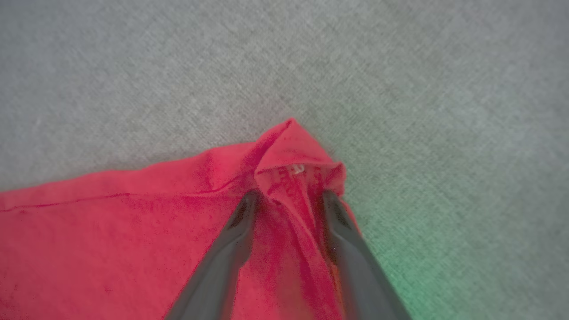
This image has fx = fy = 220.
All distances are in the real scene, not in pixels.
What's the straight distance from the point at column 434, row 100 over to the point at column 424, row 283?
~3.4 inches
Tell me the distance between the camera and the point at column 290, row 76.
4.2 inches, roughly.
distance the point at column 187, row 24 and the point at column 44, row 284
6.4 inches
Estimate depth: the point at column 226, row 188.
That's 4.2 inches.
What's the distance from my viewpoint to the point at column 44, row 284?
I'd say 4.4 inches.
What depth does the camera see the point at column 434, row 100 at?
Roughly 3.9 inches from the viewpoint.
